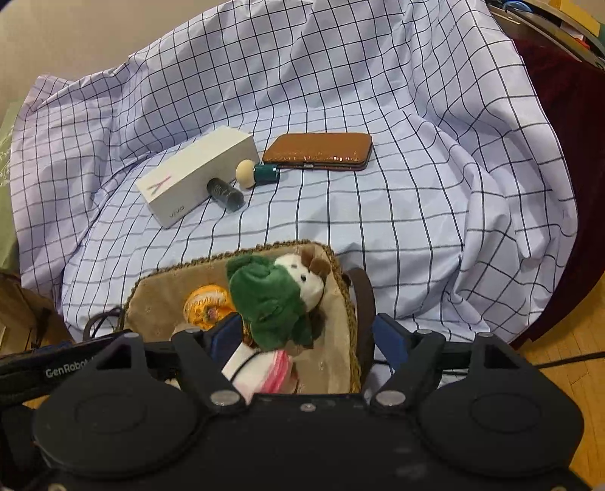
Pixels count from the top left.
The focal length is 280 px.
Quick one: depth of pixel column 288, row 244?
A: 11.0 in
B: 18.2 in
A
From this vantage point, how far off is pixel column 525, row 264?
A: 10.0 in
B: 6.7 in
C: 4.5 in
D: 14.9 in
A
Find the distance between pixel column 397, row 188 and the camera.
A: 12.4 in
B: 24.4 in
A
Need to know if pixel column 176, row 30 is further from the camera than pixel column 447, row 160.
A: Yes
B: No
A
